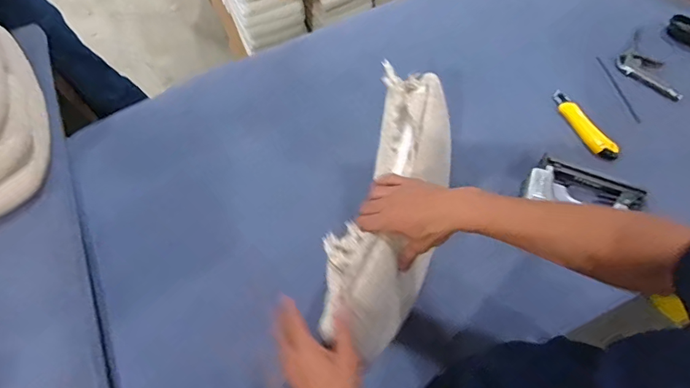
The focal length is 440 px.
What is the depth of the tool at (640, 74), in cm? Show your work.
Opposite edges: (615, 60), (682, 96)
Actual size across the line of sight ≈ 15.0 cm
Size in the image = √((682 − 615)² + (96 − 60)²) = 76 px
Depth = focal length × actual size / size in the image = 440 × 15.0 / 76 = 86.8 cm
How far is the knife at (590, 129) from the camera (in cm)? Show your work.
Opposite edges: (553, 94), (616, 158)
Actual size across the line of sight ≈ 17.2 cm
Size in the image = √((616 − 553)² + (158 − 94)²) = 90 px
Depth = focal length × actual size / size in the image = 440 × 17.2 / 90 = 84.1 cm
